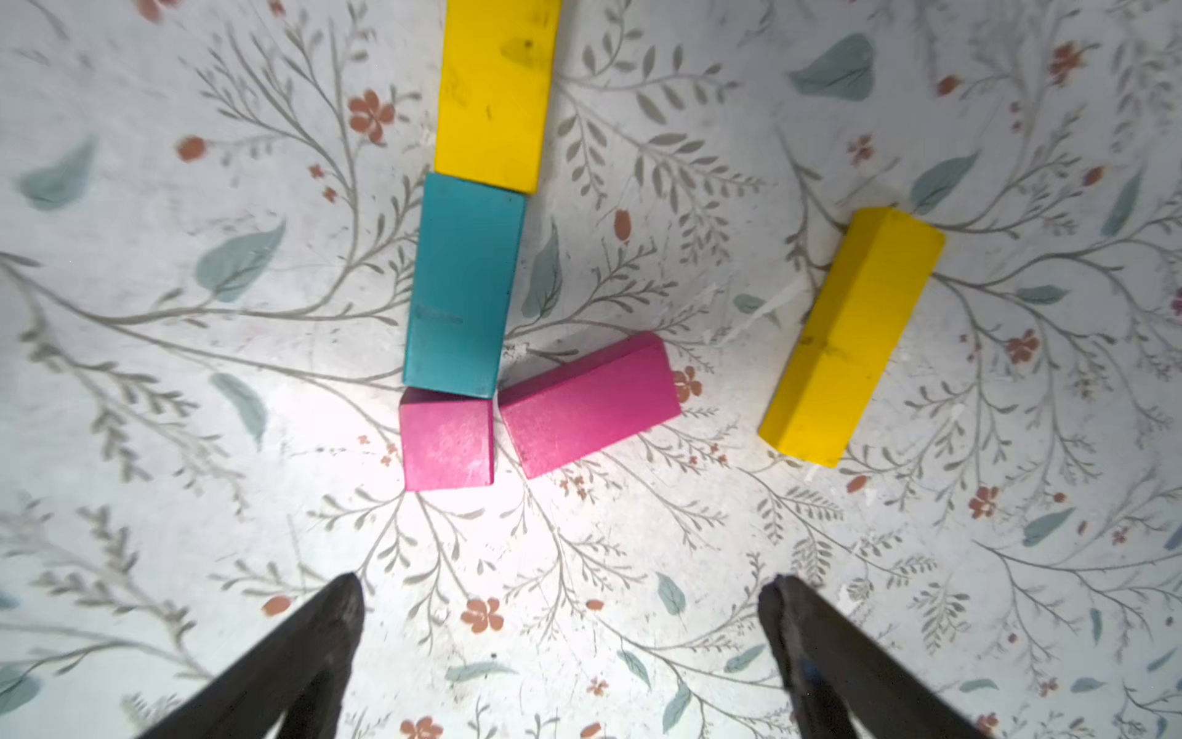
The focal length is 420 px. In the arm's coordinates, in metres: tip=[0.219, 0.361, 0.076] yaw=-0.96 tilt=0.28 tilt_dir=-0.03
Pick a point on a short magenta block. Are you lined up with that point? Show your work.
Short magenta block: pixel (576, 409)
Where the gripper would land: (551, 481)
Offset right in the picture ≈ 0.009 m
Offset up in the picture ≈ 0.024 m
Picture right, in the arm's axes = (cos(yaw), sin(yaw)) = (cos(-0.96), sin(-0.96)) = (0.574, -0.819)
Picture up, in the arm's axes = (-sin(yaw), cos(yaw)) = (0.819, 0.574)
Move = offset right × picture right + offset up × picture up = 0.009 × (0.574, -0.819) + 0.024 × (0.819, 0.574) = (0.025, 0.006) m
New position = tip + move = (0.219, 0.361) + (0.025, 0.006) = (0.244, 0.367) m
Distance to move = √(0.025² + 0.006²) = 0.026 m
Lined up (within 0.02 m)? 0.026 ≥ 0.02, so no
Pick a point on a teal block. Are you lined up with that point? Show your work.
Teal block: pixel (470, 232)
Where the gripper would land: (551, 481)
Offset right in the picture ≈ -0.023 m
Offset up in the picture ≈ 0.077 m
Picture right, in the arm's axes = (cos(yaw), sin(yaw)) = (cos(-0.96), sin(-0.96)) = (0.574, -0.819)
Picture up, in the arm's axes = (-sin(yaw), cos(yaw)) = (0.819, 0.574)
Move = offset right × picture right + offset up × picture up = -0.023 × (0.574, -0.819) + 0.077 × (0.819, 0.574) = (0.050, 0.063) m
New position = tip + move = (0.219, 0.361) + (0.050, 0.063) = (0.269, 0.424) m
Distance to move = √(0.050² + 0.063²) = 0.080 m
Lined up (within 0.02 m)? 0.080 ≥ 0.02, so no
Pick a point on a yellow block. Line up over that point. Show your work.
Yellow block: pixel (888, 255)
Where the gripper would land: (551, 481)
Offset right in the picture ≈ 0.121 m
Offset up in the picture ≈ 0.072 m
Picture right, in the arm's axes = (cos(yaw), sin(yaw)) = (cos(-0.96), sin(-0.96)) = (0.574, -0.819)
Picture up, in the arm's axes = (-sin(yaw), cos(yaw)) = (0.819, 0.574)
Move = offset right × picture right + offset up × picture up = 0.121 × (0.574, -0.819) + 0.072 × (0.819, 0.574) = (0.128, -0.058) m
New position = tip + move = (0.219, 0.361) + (0.128, -0.058) = (0.347, 0.303) m
Distance to move = √(0.128² + (-0.058)²) = 0.141 m
Already lined up (within 0.02 m)? 0.141 ≥ 0.02, so no
